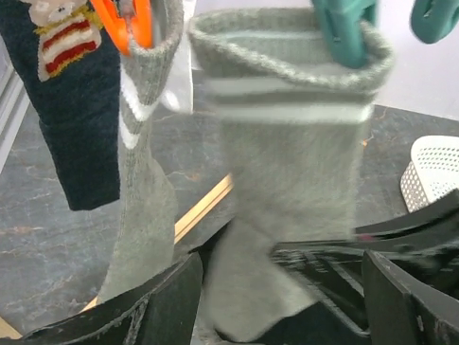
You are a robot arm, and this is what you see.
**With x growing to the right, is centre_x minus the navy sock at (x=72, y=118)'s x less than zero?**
No.

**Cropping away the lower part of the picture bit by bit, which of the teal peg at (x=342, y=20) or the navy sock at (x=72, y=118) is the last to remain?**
The teal peg.

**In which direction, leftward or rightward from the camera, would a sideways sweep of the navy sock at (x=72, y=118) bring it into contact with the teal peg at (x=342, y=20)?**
Rightward.

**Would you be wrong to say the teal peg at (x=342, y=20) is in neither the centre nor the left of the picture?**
No.

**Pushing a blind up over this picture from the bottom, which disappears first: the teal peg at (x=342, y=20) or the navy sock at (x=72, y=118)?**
The navy sock.

